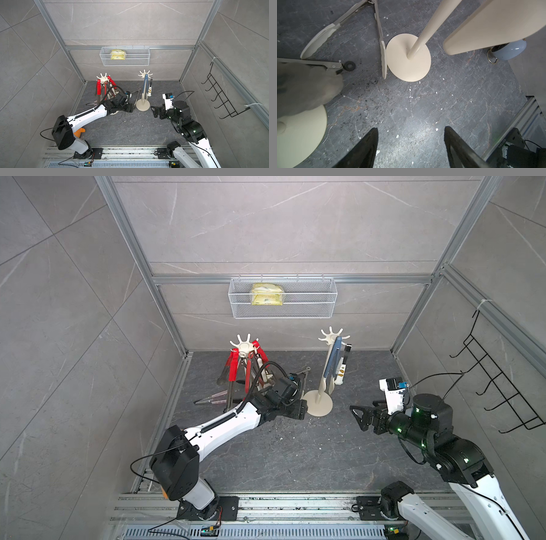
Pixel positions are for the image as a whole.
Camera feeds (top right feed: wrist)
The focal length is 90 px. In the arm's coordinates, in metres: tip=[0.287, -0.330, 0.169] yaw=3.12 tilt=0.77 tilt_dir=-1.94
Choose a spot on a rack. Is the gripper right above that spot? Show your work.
Rack: at (408, 69)
Going straight down, the gripper lands at: (392, 116)
Offset right in the image ≈ 0.038 m
Offset up in the image ≈ 0.118 m
Image right, in the arm's axes = (cos(yaw), sin(yaw)) = (cos(3.12), sin(3.12)) = (-1.000, 0.022)
Image up, in the arm's axes = (-sin(yaw), cos(yaw)) = (-0.022, -1.000)
Move = offset right * image right + offset up * image up = 0.038 * (-1.000, 0.022) + 0.118 * (-0.022, -1.000) = (-0.041, -0.117) m
New position = tip + move = (0.287, -0.330) + (-0.041, -0.117) = (0.246, -0.447) m
Distance to move = sqrt((-0.041)^2 + (-0.117)^2) = 0.124 m
Lined up (within 0.02 m)? 0.124 >= 0.02, so no
